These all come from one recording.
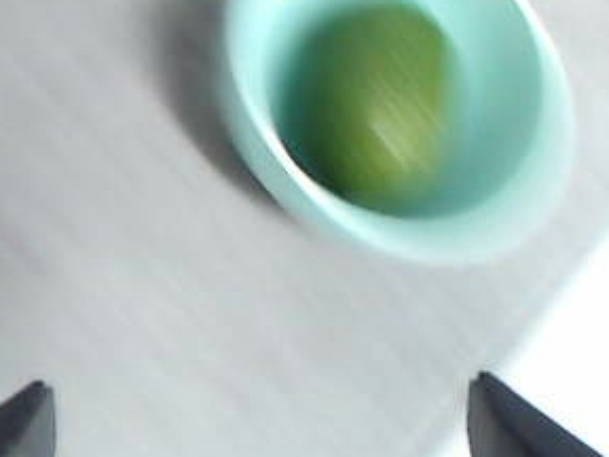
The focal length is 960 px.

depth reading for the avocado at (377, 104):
0.314 meters
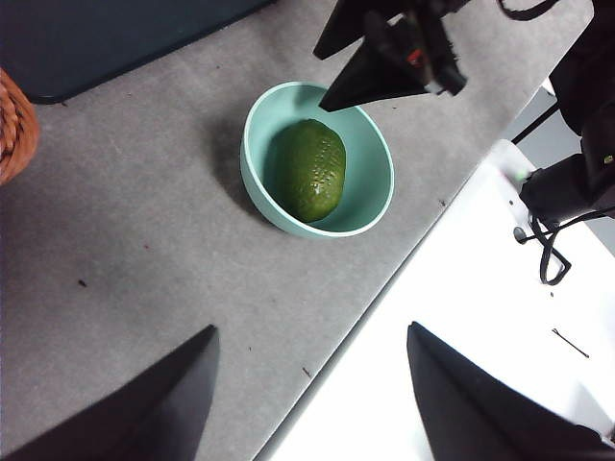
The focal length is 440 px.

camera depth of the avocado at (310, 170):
0.314 meters
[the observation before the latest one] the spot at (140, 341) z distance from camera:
0.309 meters
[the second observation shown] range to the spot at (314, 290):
0.339 meters
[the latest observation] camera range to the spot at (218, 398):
0.283 meters
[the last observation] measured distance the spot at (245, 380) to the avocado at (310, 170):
0.152 meters
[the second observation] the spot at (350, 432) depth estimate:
0.318 meters
